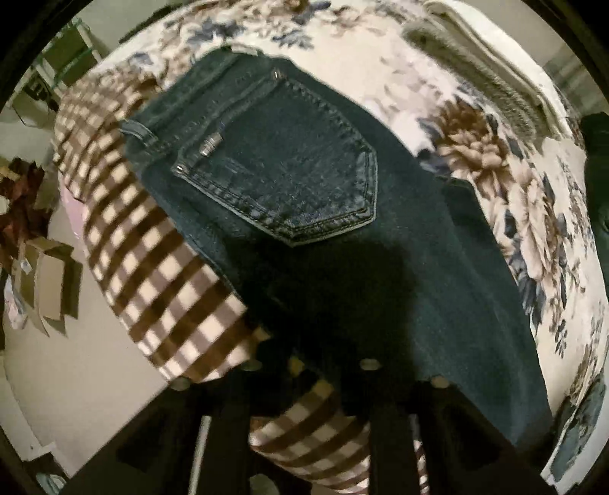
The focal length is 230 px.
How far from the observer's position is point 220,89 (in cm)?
15.5

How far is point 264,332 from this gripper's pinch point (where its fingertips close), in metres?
0.040

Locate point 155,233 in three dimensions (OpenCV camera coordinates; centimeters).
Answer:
(-12.1, -1.8, 15.7)

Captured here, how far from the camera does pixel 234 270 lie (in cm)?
14.5

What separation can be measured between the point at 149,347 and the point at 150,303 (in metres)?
0.041

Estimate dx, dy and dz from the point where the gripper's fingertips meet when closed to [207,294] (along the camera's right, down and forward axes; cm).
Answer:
(-7.1, -0.8, 2.3)

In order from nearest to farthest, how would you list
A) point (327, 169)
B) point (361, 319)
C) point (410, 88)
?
point (361, 319)
point (327, 169)
point (410, 88)

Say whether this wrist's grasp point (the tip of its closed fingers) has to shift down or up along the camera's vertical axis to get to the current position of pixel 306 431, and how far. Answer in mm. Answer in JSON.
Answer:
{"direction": "down", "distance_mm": 101}

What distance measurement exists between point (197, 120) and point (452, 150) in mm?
247

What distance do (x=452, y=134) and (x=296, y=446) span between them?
0.344 m

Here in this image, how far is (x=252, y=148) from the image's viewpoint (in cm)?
14.8

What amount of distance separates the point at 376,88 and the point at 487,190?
0.543 ft

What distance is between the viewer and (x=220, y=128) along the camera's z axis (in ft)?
0.484

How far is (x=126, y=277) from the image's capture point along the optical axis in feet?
0.504

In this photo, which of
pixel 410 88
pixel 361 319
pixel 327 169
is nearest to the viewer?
pixel 361 319

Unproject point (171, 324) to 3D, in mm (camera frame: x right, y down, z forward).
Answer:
(-104, 52, 151)

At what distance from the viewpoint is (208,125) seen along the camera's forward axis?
5.80 inches

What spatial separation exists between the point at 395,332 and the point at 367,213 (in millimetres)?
80

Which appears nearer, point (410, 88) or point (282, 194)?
point (282, 194)

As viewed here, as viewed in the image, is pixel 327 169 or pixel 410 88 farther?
pixel 410 88

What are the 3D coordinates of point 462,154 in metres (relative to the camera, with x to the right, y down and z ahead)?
(0.170, -0.111, 0.194)

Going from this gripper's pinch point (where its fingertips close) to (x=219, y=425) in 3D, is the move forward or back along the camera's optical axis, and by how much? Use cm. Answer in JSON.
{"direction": "back", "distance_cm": 8.2}

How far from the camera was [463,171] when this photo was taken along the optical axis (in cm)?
19.0

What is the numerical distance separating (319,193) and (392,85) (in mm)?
187

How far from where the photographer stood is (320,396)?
14.7 cm

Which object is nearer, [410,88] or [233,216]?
[233,216]

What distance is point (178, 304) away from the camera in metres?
0.152
